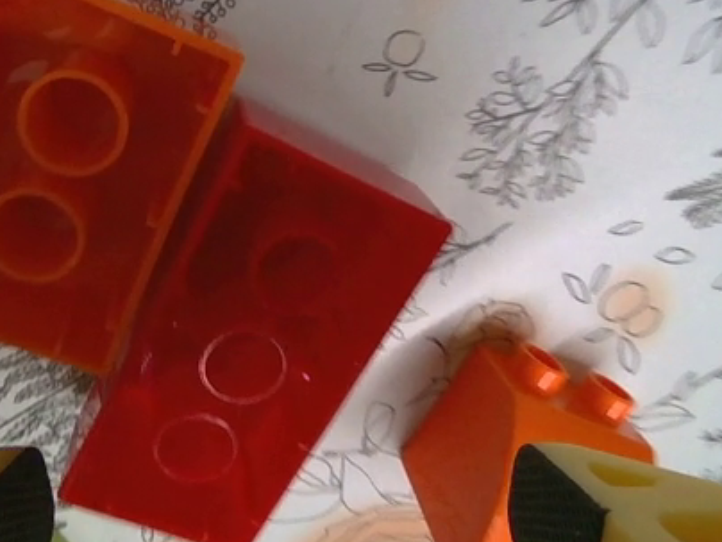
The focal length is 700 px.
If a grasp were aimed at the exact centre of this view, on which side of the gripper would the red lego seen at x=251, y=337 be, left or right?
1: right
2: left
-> 2: left
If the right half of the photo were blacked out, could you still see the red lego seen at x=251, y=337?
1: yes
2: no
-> 1: yes
